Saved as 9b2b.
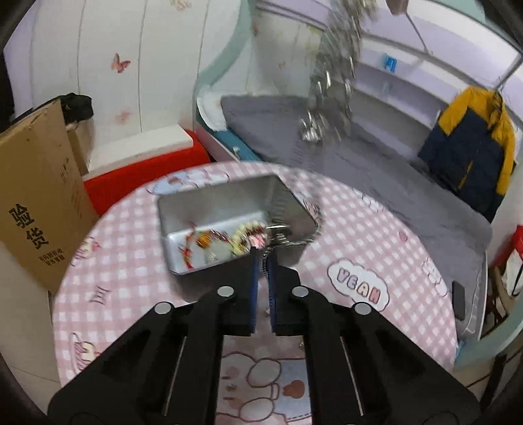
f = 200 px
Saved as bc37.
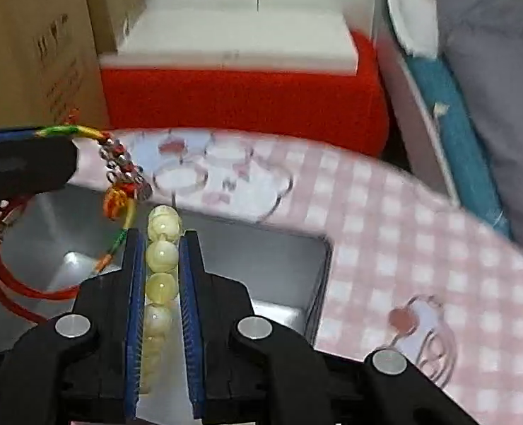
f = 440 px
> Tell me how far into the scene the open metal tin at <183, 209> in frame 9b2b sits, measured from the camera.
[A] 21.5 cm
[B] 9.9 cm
A
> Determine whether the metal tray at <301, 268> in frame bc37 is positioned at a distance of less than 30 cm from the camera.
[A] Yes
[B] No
A
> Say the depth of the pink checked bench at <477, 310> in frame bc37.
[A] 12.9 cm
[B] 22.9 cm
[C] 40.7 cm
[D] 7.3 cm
B
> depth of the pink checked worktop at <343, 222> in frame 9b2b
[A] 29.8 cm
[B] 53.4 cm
A
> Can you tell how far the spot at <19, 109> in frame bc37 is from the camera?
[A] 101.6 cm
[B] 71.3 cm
B
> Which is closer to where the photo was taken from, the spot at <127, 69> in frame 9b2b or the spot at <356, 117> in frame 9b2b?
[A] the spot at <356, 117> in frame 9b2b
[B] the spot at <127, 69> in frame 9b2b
B
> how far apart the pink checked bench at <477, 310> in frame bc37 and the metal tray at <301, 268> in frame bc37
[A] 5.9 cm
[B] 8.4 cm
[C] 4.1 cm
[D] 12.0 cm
D
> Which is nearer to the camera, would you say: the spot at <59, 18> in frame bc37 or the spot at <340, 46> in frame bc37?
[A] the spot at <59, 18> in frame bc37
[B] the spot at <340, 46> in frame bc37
A
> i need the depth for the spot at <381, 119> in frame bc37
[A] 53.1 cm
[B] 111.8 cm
B
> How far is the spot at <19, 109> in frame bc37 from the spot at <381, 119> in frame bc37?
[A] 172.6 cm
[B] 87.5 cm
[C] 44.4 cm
B
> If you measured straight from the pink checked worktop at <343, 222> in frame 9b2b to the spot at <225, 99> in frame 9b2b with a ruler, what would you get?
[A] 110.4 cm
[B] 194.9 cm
A
